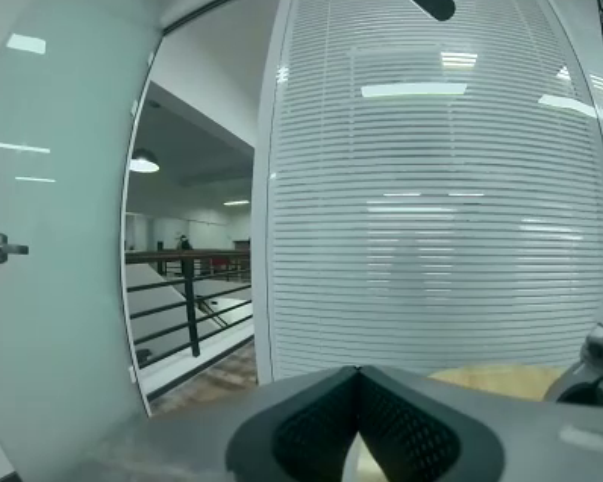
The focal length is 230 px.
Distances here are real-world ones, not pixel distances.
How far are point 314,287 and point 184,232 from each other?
4.28 meters

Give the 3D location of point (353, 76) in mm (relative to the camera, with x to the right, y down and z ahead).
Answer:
(143, -512, 608)

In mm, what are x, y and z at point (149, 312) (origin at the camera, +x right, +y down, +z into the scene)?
(-1083, 490, 1478)

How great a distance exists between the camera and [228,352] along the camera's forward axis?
2.07 metres

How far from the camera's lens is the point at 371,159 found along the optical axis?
0.58 meters

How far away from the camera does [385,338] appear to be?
55.6 centimetres

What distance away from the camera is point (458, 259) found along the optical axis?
19.41 inches

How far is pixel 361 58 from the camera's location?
0.60 metres

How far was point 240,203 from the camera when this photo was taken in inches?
173.02

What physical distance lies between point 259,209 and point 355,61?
1.836 ft

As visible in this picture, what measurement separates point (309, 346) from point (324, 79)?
2.696 feet

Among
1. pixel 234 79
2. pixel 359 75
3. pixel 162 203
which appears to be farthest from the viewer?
pixel 162 203

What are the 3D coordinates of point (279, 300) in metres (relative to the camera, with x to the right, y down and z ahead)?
(-0.067, 0.176, 0.671)

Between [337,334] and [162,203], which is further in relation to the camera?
[162,203]

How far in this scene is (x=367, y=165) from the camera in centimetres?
58.8

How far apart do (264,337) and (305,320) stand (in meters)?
0.15

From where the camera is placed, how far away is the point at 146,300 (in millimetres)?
1661

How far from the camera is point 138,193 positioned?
366.0cm

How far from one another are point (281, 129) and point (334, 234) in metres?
0.37

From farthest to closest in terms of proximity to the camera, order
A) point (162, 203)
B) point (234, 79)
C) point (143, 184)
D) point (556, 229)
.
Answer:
point (162, 203) > point (143, 184) > point (234, 79) > point (556, 229)

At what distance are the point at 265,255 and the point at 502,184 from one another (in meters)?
0.69

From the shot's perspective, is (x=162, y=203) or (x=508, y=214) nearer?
(x=508, y=214)
